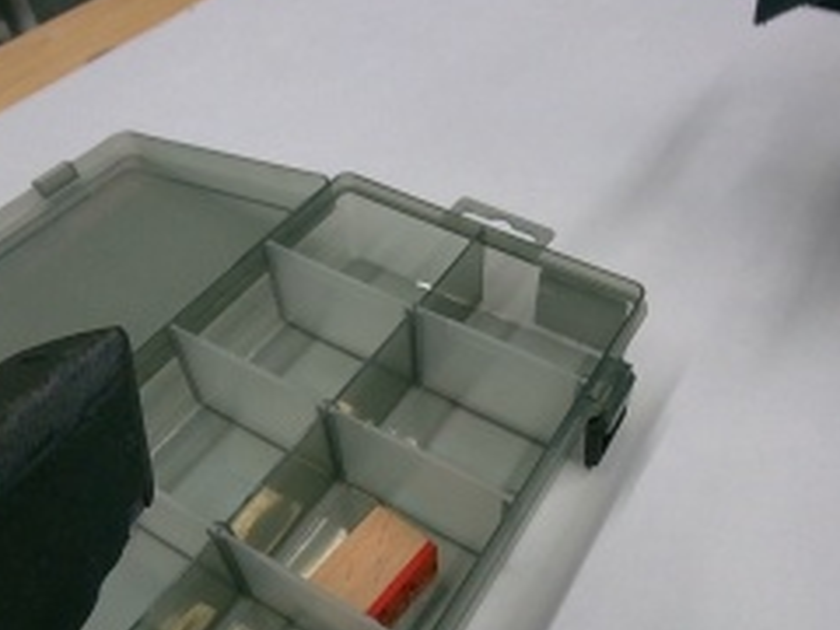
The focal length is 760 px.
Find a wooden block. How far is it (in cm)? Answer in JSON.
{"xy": [379, 568], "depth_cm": 22.4}
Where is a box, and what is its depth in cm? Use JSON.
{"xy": [320, 411], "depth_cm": 22.9}
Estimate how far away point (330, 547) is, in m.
0.242
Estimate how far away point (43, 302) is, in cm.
30.8
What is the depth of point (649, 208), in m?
0.360
